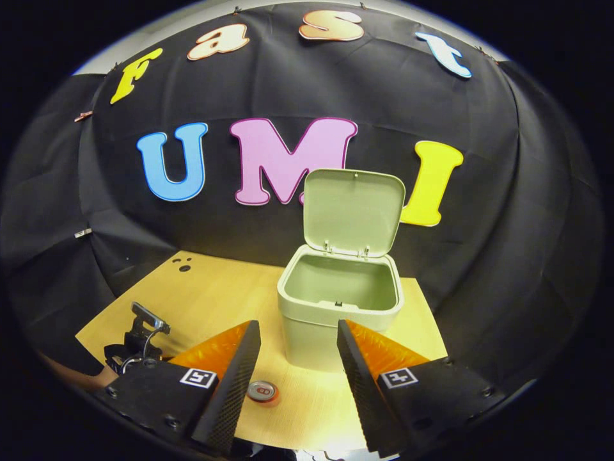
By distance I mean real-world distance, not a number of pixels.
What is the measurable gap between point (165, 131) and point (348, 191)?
2.037 feet

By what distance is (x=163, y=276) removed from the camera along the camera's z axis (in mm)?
652

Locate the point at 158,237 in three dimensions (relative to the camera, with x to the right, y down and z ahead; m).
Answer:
(-0.672, 0.029, 0.752)

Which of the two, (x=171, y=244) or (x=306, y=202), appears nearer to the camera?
(x=306, y=202)

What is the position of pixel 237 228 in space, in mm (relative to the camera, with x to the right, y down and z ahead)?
(-238, -10, 676)

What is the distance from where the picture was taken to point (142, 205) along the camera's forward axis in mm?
634

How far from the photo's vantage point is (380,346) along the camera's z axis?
0.10m

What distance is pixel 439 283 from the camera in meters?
0.67

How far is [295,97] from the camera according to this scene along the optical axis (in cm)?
42.4

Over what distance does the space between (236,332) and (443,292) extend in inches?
34.34

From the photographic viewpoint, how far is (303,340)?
0.30 m

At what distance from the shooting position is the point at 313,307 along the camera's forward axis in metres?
0.26

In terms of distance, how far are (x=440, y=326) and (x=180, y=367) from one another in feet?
3.10

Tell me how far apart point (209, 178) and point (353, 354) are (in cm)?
63.8

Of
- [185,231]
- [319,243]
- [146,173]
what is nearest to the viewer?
[319,243]

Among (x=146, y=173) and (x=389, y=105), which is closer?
(x=389, y=105)

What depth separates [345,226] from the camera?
0.40m

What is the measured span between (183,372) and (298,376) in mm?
419

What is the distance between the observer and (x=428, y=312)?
53.5 centimetres

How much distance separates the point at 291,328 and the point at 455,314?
27.72 inches

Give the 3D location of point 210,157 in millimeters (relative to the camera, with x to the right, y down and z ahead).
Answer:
(-289, -253, 530)

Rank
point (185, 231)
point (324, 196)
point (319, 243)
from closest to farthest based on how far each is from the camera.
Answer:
point (324, 196) < point (319, 243) < point (185, 231)

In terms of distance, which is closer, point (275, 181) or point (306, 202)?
point (306, 202)
